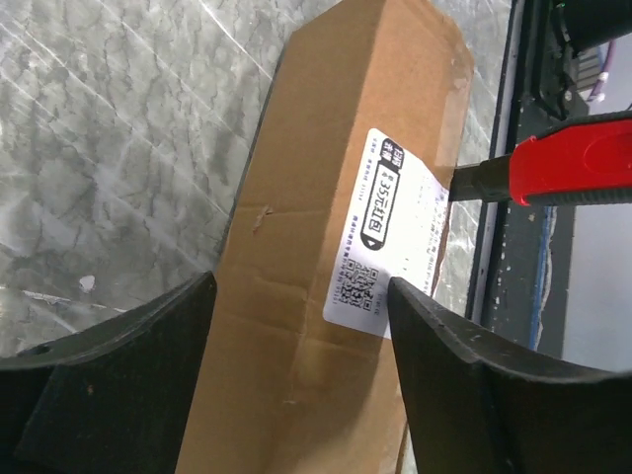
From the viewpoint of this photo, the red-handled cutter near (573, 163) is 5.6 in away.
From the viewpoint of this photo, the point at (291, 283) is 5.5 in away.
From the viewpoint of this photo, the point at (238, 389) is 5.6 in away.
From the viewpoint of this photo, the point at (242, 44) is 8.1 in away.
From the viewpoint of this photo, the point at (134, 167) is 6.9 in away.
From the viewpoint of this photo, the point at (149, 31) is 7.1 in away.
